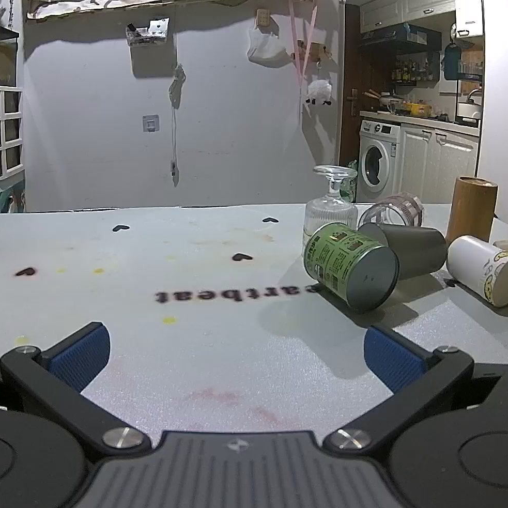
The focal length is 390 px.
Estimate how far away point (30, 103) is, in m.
1.099
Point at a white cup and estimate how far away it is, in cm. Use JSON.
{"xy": [489, 270], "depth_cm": 35.5}
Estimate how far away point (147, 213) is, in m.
0.671
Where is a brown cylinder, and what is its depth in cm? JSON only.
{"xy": [471, 210], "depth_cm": 45.8}
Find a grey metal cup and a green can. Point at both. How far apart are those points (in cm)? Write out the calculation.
Grey metal cup: at (419, 249), depth ~ 40.7 cm
Green can: at (342, 259), depth ~ 35.9 cm
Gap in the image plane ~ 10.9 cm
Depth gap = 40.7 - 35.9 = 4.8 cm
Total distance = sqrt(gap in the image plane**2 + depth gap**2) = sqrt(10.9**2 + 4.8**2) = 11.9 cm
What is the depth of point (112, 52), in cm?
108.9
